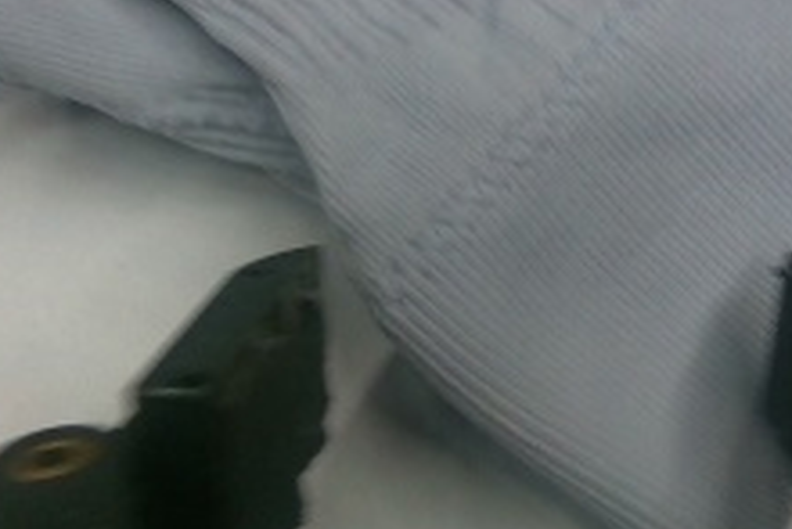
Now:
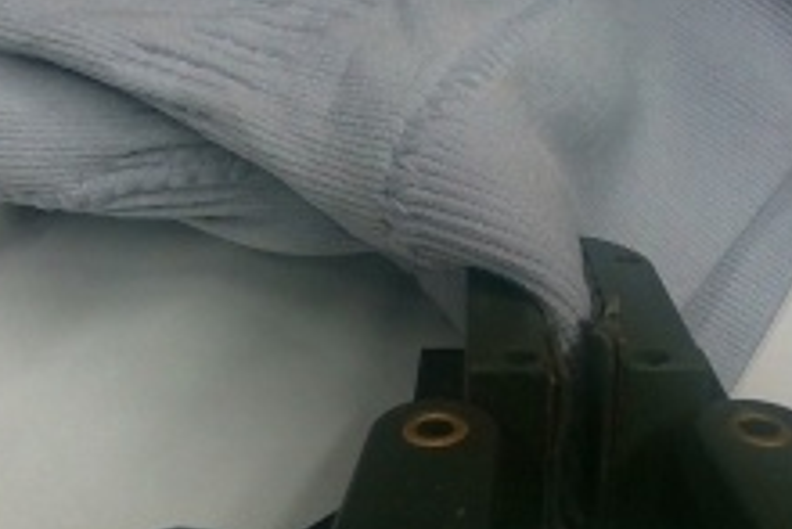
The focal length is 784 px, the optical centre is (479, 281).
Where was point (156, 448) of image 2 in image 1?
hidden
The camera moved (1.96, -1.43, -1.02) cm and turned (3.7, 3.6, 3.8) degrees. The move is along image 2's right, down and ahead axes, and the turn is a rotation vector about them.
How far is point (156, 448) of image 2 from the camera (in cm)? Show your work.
In image 1: hidden, so can't triangulate
Depth ~ 12.9 cm
